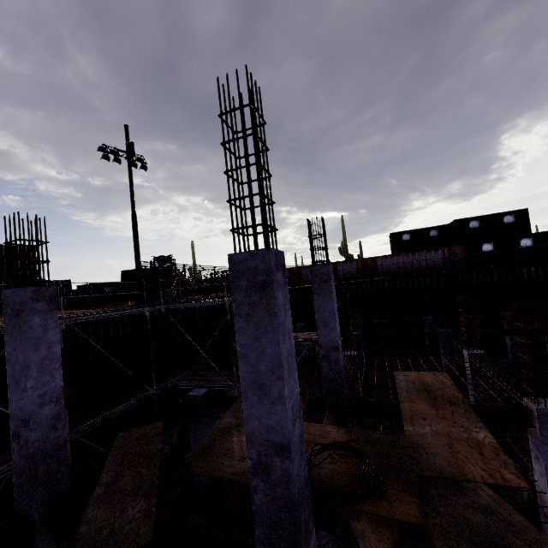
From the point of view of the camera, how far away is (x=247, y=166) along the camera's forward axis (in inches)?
142

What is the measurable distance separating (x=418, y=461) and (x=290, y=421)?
3.57m

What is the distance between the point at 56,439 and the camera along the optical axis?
5.38 metres

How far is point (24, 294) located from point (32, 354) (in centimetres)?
115

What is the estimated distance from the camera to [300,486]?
11.5 ft

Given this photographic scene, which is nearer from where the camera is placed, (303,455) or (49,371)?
(303,455)

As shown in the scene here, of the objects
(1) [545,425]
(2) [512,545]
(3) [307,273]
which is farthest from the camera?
(3) [307,273]

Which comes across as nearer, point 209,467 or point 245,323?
point 245,323

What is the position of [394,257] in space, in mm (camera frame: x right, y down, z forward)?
(12232, -1698, 27859)

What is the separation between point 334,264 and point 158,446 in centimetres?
2551

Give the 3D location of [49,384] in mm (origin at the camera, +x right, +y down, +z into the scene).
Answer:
(-4406, 2174, 5371)

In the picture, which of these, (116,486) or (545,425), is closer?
(116,486)

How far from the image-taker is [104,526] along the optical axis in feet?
14.9

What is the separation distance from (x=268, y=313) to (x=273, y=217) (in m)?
1.42

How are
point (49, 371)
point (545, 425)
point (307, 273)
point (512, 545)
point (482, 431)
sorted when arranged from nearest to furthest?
point (512, 545) < point (49, 371) < point (482, 431) < point (545, 425) < point (307, 273)

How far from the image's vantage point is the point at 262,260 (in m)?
3.47

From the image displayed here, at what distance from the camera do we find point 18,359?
5137mm

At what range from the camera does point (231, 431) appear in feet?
23.0

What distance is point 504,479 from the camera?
15.1 feet

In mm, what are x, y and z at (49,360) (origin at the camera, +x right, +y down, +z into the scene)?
(-4444, 1719, 5418)

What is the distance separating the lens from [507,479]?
15.0ft

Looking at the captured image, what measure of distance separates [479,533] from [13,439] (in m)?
7.87

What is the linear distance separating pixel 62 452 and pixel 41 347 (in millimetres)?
2148
